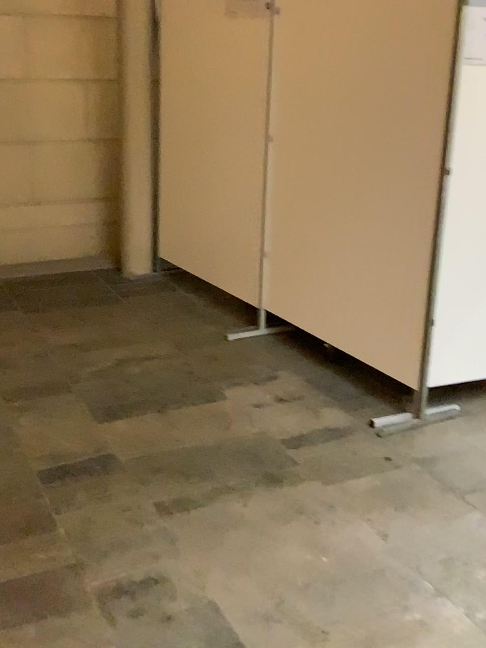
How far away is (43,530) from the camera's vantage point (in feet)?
8.21

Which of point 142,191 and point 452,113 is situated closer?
point 452,113

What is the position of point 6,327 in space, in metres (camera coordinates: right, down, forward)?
(-1.27, 0.02, 4.17)

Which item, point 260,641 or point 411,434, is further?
point 411,434

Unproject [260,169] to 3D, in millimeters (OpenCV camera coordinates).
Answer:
(91, -794, 3974)

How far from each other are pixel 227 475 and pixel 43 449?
713mm

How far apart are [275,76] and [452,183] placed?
1.16 metres

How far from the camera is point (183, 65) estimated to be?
14.7ft

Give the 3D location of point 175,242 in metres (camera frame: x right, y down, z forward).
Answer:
(-0.42, -0.51, 4.88)

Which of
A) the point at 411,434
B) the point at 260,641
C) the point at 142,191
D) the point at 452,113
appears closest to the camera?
the point at 260,641

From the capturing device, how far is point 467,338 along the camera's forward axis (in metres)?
3.33

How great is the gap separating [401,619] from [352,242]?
5.63ft

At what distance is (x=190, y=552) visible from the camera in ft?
7.96

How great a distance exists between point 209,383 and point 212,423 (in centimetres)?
41

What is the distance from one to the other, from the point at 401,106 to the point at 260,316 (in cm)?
161

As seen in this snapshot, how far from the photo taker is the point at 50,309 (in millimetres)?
4468

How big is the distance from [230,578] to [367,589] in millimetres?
391

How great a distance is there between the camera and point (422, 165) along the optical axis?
3.01 meters

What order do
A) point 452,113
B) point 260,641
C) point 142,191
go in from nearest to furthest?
point 260,641 < point 452,113 < point 142,191

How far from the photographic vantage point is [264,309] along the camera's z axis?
4204 millimetres

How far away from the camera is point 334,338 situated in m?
3.69

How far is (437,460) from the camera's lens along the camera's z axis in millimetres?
3019
